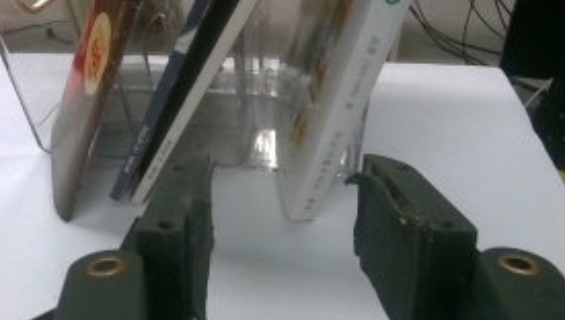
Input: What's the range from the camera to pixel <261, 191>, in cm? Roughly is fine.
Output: around 30 centimetres
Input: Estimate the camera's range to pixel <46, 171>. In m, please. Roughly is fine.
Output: around 0.32 metres
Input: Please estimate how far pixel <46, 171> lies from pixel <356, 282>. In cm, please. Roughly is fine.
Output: around 23 centimetres
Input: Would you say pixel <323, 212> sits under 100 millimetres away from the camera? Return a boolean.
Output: false
